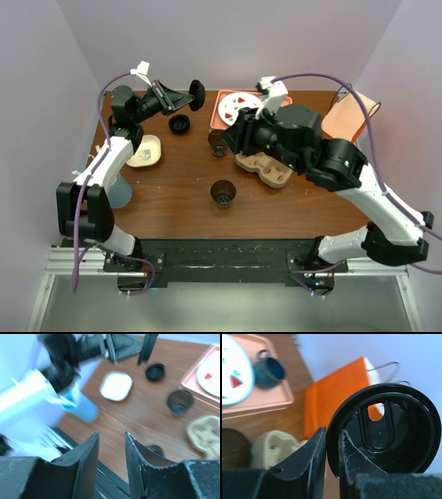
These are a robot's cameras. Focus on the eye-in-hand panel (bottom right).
Q1. Hey, how wide's the blue mug seen at column 269, row 371?
A1. 8.8 centimeters.

Q2. What's the distance from my viewpoint to the lid seen at column 399, row 428?
A2. 15.4 centimeters.

Q3. Estimate depth: the blue mug seen at column 269, row 371.
A3. 52.9 centimeters.

Q4. Kindly provide the distance between the blue mug seen at column 269, row 371 and the lid seen at column 399, row 428.
A4. 46.0 centimeters.

